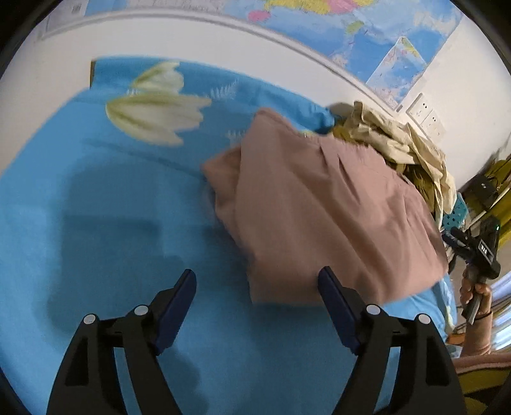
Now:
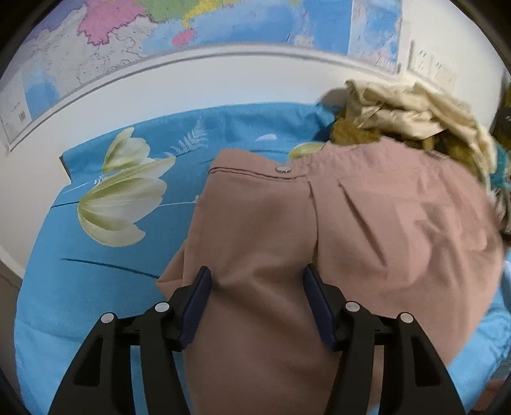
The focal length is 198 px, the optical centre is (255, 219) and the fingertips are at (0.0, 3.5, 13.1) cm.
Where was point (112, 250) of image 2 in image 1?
[148, 145]
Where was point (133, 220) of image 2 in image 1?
[173, 130]
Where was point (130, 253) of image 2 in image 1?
[168, 152]
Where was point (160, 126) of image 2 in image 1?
[202, 73]
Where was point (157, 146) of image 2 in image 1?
[191, 87]
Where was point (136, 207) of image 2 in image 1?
[176, 123]
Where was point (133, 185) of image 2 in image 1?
[172, 107]
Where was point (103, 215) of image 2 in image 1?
[140, 118]
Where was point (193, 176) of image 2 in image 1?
[225, 119]
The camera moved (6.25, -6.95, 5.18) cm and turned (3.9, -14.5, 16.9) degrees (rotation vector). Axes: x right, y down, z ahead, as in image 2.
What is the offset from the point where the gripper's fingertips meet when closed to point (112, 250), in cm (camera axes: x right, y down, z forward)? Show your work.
Match in image 1: (148, 145)
Lens distortion: too large to triangulate
Estimated depth ≈ 16.4 cm
Right of the camera ≈ -14.8 cm
Down from the camera ≈ 3.1 cm
Offset = (right, down, depth) - fingertips = (-14.8, 3.1, 16.4) - (0.0, 3.5, 13.1) = (-14.8, -0.4, 3.3) cm
If I closed now, would that point be between the fingertips? no
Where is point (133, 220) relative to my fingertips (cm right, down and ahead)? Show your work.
Match in image 1: (173, 130)
Lens distortion: large, but it mostly cancels out here
With the camera's turn undone = (173, 130) rotated by (-3.9, 14.5, -16.9) degrees = (210, 170)
Parallax in x = 210 - 133 = 77 px
Pixels from centre = 210 - 255 = -45 px
Depth = (focal length · move right - pixels from centre · move ahead) / parallax = (198 · 6.25 - (-45) · 5.18) / 77 = (1237.5 - (-233.1)) / 77 = 1470.6 / 77 = 19.1 cm
Right of the camera ≈ -13.7 cm
Down from the camera ≈ 0.0 cm
Offset = (right, down, depth) - fingertips = (-13.7, 0.0, 19.1) - (0.0, 3.5, 13.1) = (-13.7, -3.5, 6.0) cm
If I closed now, would that point be between the fingertips? no
